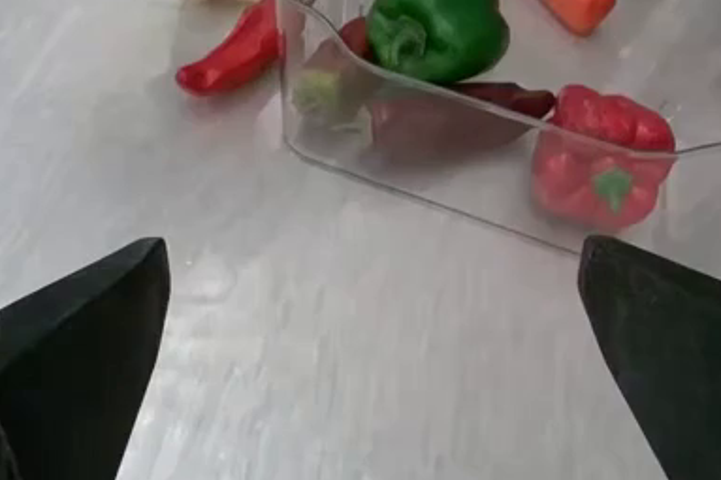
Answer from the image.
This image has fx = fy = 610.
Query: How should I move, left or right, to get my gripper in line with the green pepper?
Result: right
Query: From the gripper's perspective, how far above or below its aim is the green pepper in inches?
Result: 0.5 up
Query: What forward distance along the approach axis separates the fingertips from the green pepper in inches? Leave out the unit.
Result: 9.5
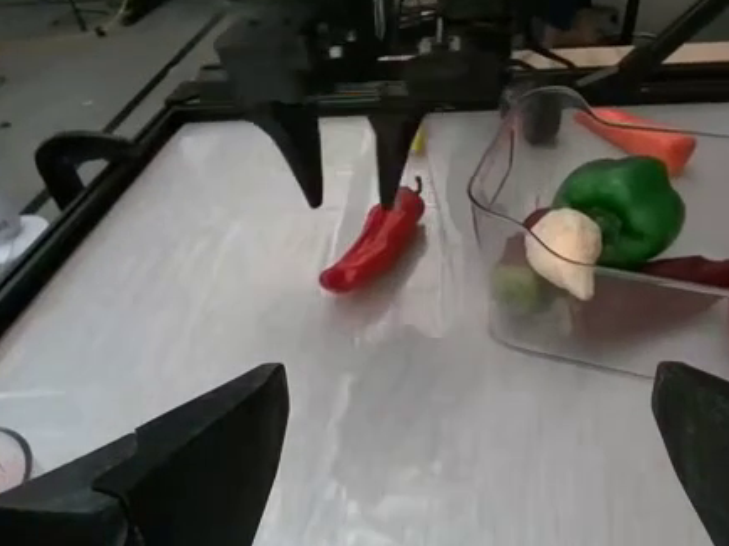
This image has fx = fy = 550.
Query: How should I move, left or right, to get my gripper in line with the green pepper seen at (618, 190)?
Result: right
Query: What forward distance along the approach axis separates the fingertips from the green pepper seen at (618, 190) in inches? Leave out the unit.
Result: 9.0
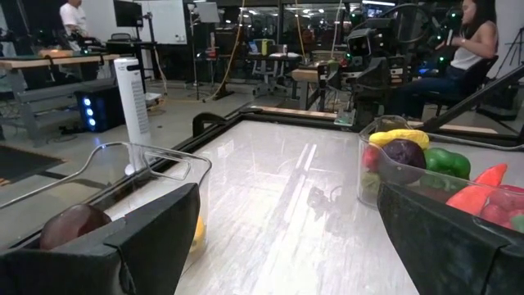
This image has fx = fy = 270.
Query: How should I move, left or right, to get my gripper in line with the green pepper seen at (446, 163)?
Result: right
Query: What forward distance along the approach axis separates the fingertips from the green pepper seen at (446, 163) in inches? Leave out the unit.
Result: 10.5
